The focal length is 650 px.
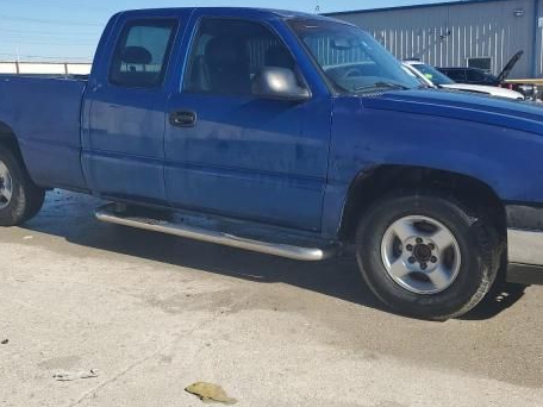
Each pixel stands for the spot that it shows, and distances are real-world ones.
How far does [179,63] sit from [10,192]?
255cm

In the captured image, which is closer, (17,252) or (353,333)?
(353,333)

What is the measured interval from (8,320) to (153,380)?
1320 mm

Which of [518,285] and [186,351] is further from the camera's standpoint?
[518,285]

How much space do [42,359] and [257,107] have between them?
2.07 metres

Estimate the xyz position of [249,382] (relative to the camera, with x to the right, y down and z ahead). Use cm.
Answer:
(-11, 91, 333)

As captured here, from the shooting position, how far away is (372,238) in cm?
415

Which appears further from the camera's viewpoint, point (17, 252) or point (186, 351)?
point (17, 252)

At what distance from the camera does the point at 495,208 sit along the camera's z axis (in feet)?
12.8

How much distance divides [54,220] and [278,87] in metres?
3.63

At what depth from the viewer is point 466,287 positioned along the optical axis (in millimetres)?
3909

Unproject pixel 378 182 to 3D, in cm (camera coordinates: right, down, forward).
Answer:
(69, -14, 423)

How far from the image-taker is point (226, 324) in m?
4.06

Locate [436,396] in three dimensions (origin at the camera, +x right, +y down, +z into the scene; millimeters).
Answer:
(803, 941, 3183)

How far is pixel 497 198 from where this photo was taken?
3834 mm

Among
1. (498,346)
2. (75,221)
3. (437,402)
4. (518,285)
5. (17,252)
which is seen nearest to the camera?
(437,402)

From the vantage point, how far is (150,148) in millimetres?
4943

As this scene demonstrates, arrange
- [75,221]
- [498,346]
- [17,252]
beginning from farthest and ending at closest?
[75,221], [17,252], [498,346]

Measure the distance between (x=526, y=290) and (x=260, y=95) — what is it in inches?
91.4

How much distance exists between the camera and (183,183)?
15.9ft

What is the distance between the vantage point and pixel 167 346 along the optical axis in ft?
12.3

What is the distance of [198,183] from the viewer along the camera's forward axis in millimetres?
4758

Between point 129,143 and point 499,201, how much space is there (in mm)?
2784
